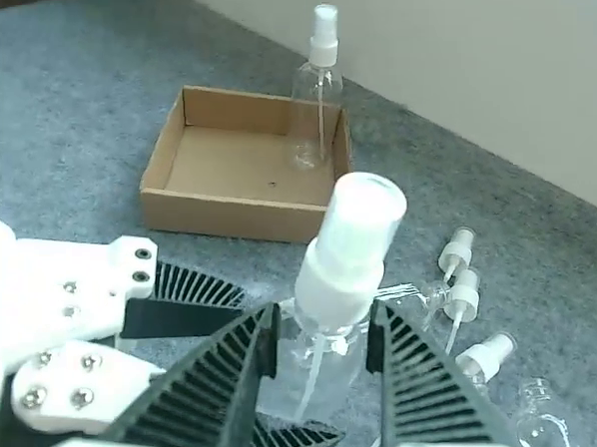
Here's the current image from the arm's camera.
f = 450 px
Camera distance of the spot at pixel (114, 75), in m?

0.501 metres.

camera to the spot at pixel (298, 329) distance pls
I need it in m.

0.123 metres.

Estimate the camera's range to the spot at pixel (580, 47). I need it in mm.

384 millimetres.

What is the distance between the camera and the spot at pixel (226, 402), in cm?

8.8 centimetres.

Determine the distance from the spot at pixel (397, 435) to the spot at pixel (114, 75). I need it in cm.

51.5 centimetres.

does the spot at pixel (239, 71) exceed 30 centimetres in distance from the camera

Yes.

